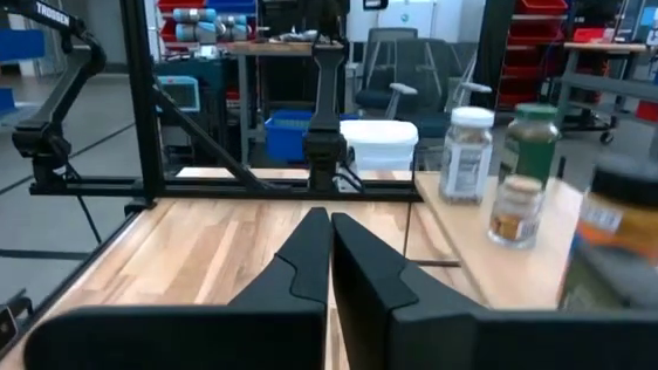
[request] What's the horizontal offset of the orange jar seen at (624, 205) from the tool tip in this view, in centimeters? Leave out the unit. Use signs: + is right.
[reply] 19.5
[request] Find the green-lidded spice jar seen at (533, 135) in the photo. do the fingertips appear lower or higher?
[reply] lower
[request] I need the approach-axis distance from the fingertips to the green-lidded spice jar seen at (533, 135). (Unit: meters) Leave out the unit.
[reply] 0.333
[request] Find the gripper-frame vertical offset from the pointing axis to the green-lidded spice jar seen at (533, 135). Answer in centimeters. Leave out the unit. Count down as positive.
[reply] 7.1
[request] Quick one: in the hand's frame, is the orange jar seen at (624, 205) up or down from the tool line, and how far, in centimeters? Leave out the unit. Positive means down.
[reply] 5.2
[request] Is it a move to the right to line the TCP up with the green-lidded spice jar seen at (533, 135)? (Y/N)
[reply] Y
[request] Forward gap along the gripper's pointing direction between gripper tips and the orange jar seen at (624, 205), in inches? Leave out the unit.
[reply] 4.5
